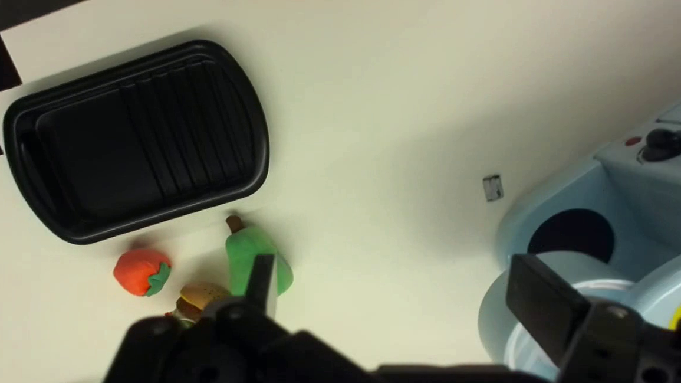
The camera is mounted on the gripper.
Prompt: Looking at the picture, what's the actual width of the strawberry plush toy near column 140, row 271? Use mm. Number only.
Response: 53

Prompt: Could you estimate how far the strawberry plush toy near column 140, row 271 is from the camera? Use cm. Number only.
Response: 43.9

